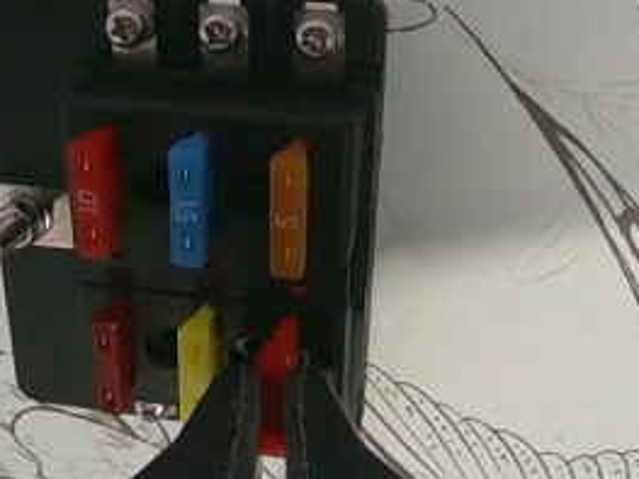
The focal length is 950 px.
the surface at 462,341 ↔ the surface at 523,458 distance:
2.8 cm
the surface at 258,336 z distance from camera:
15.5 cm
measured depth of the surface at 550,86:
15.3 cm
Euclidean distance the surface at 550,86 to the surface at 445,465:
7.8 cm
the surface at 445,465 range from camera:
18.8 cm
the surface at 18,436 distance from viewpoint:
20.5 cm
